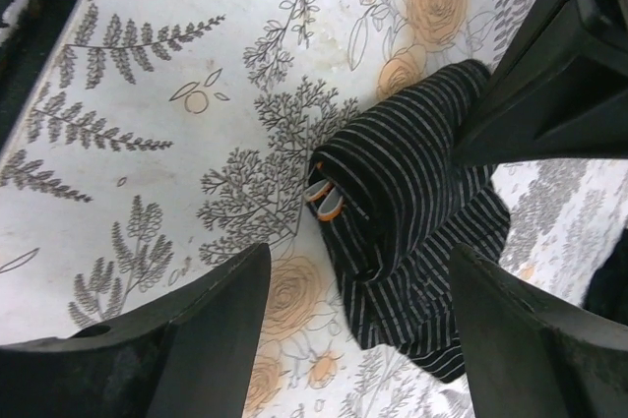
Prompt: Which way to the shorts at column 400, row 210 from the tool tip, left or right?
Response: Right.

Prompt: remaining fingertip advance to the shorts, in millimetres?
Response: 16 millimetres.

